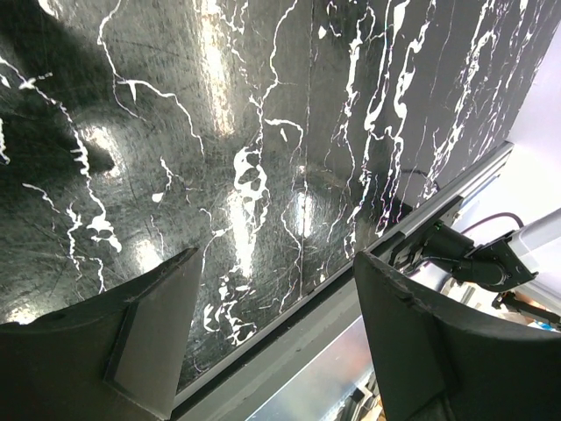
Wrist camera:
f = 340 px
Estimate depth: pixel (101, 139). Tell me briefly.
Estimated at 15.0 cm.

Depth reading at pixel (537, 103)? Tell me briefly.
Roughly 61.6 cm.

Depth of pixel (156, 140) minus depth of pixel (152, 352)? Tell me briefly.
7.2 cm behind.

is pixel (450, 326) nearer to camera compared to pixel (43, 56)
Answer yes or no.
Yes.

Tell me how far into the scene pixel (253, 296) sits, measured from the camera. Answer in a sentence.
It's 30.1 cm away.

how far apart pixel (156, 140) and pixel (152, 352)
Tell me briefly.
About 10.7 cm.

